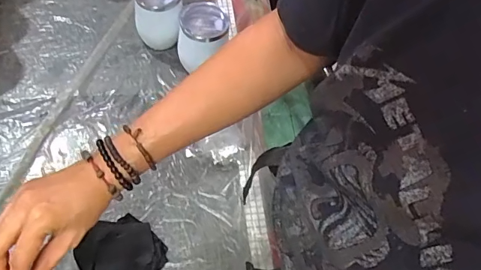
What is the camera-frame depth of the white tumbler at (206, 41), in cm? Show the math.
Edges: (194, 2), (194, 71)
Actual span across the line of sight ≈ 11.5 cm
Apparent span = 71 − 2 = 69 px
Focal length ≈ 420 px
Depth = focal length × actual span / apparent span = 420 × 11.5 / 69 = 70.0 cm
